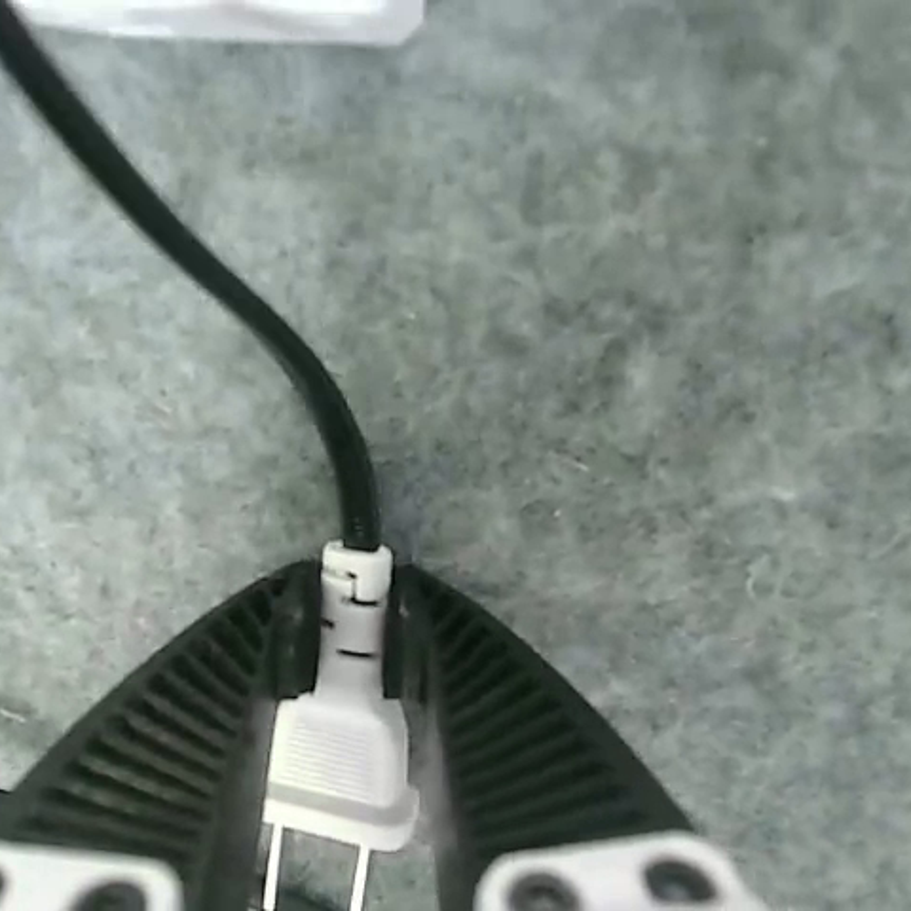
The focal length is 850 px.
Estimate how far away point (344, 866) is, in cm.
13.3
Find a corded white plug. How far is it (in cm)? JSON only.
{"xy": [340, 748], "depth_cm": 12.1}
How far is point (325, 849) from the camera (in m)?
0.132
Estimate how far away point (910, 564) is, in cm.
11.8
